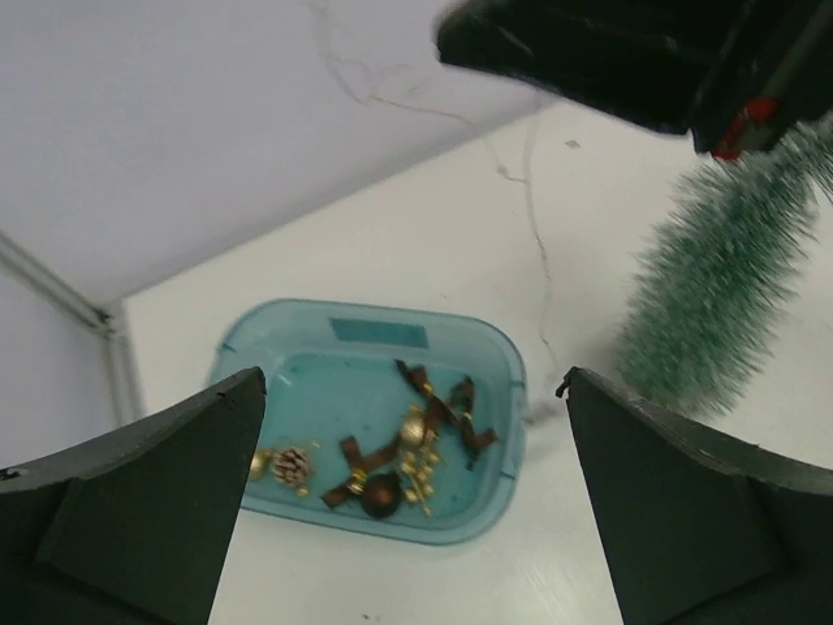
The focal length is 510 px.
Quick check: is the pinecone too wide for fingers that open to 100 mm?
no
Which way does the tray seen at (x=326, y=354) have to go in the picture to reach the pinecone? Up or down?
down
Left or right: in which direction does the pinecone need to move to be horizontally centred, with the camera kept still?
right
